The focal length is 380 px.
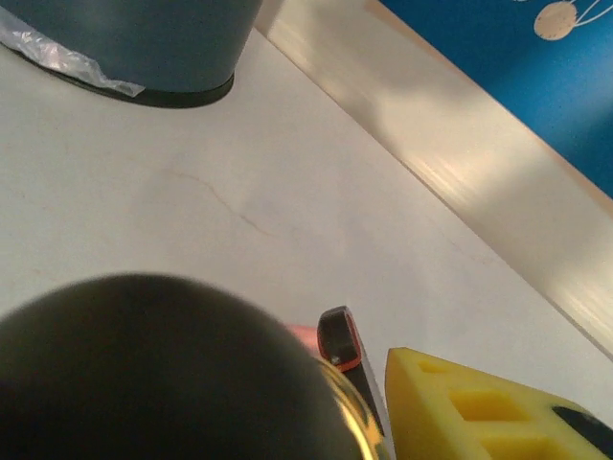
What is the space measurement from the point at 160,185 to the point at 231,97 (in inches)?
6.50

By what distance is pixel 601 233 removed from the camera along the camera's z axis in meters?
0.43

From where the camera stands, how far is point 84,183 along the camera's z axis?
236 millimetres

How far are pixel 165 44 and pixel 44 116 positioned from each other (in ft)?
0.33

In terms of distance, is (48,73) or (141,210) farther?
(48,73)

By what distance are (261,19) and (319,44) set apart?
0.10 meters

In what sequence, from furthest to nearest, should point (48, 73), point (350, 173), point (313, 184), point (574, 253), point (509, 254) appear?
point (509, 254), point (574, 253), point (350, 173), point (313, 184), point (48, 73)

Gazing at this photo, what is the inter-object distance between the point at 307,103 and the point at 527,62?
0.25 m

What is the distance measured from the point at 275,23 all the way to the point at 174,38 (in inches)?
11.42

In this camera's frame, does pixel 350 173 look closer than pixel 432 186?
Yes

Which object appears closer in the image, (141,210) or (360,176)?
(141,210)

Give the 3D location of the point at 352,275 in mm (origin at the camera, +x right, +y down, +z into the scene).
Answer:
(40, 38, 313)

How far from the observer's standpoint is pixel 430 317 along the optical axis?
0.33 meters

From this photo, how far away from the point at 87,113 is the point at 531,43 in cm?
43.7

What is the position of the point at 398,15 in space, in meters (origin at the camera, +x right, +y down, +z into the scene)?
(0.114, -0.258, 0.450)

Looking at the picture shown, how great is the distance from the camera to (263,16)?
53.3cm

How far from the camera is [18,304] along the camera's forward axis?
176 mm

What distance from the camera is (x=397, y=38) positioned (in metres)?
0.46

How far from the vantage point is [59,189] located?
0.23 m

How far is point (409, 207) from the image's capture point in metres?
0.44

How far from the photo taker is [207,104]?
360 mm

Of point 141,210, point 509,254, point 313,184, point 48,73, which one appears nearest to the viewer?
point 141,210

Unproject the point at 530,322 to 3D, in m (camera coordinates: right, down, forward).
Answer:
(0.252, 0.103, 0.417)
